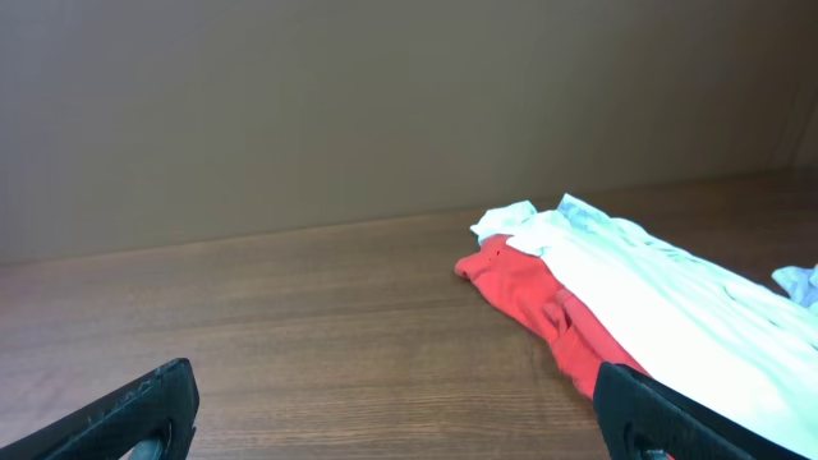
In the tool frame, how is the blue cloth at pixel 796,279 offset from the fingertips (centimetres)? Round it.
34 to the right / 12 down / 24 forward
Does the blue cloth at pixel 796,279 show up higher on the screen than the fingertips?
yes
